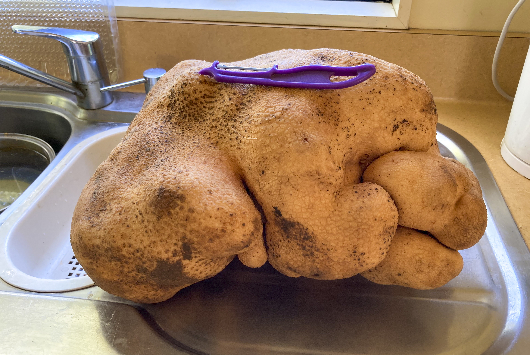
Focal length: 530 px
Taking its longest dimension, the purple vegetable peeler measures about 16.9cm.
